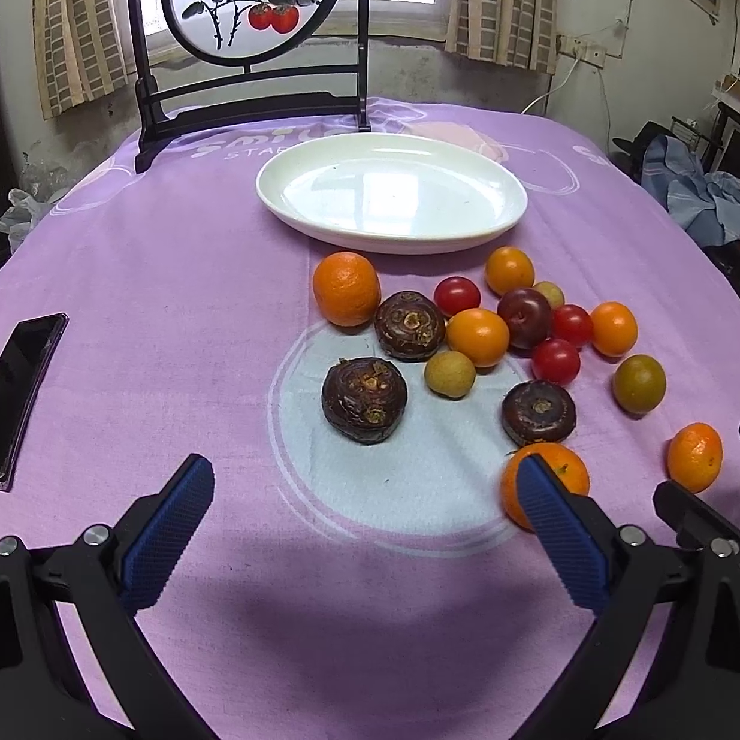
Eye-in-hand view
Before the grasp: does the orange at <347, 292> fit within a 2 centimeters grip aperture? No
How wide is the dark brown fruit at <364, 392> from the gripper's point of view (centimetres)? 4.2 centimeters
How far away from the viewer does the white oval plate at <370, 192> sit (centimetres)? 34.1 centimeters
